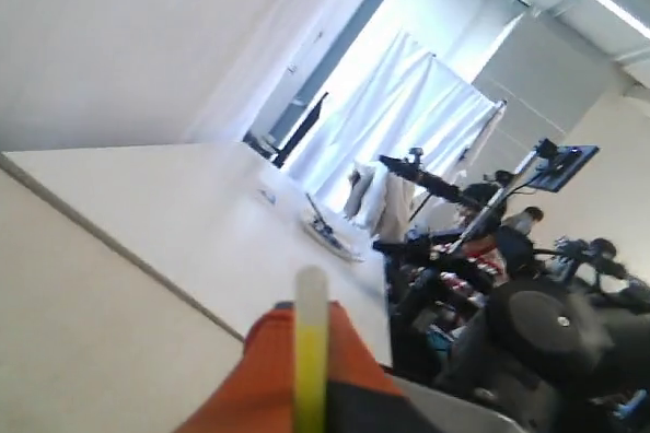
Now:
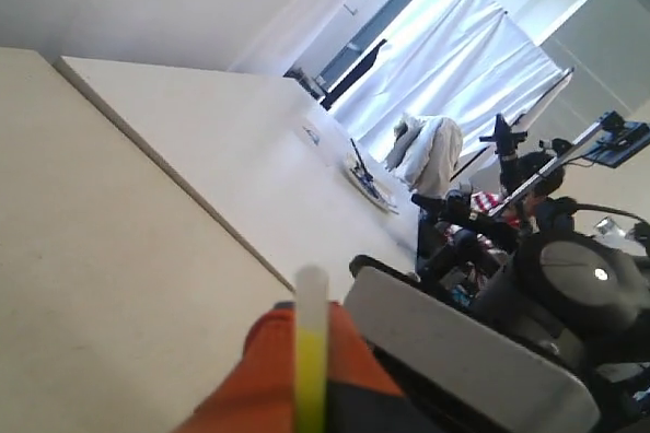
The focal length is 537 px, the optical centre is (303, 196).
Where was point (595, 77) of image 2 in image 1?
[527, 105]
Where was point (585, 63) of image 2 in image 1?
[517, 94]
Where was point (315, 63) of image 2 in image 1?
[264, 123]
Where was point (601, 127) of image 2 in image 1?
[538, 155]
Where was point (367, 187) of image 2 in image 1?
[328, 239]
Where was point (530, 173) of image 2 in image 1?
[480, 206]
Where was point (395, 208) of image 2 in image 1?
[359, 256]
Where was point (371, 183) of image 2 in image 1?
[331, 235]
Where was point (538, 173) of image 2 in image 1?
[488, 205]
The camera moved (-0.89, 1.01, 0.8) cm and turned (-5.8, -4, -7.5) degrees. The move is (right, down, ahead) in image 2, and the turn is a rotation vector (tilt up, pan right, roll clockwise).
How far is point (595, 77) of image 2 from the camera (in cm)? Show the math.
Match in image 1: (527, 105)
Lens distortion: small
With the camera's turn undone = (527, 105) rotated by (5.8, 4, 7.5) degrees = (592, 79)
Disparity in x = 592 - 595 = -3 px, too small to triangulate
Estimated depth: about 469.9 cm
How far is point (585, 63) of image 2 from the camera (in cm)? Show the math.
Match in image 1: (517, 94)
Lens distortion: small
With the camera's turn undone = (517, 94) rotated by (5.8, 4, 7.5) degrees = (583, 66)
Disparity in y = 66 - 63 = 3 px, too small to triangulate
Estimated depth: about 470.7 cm
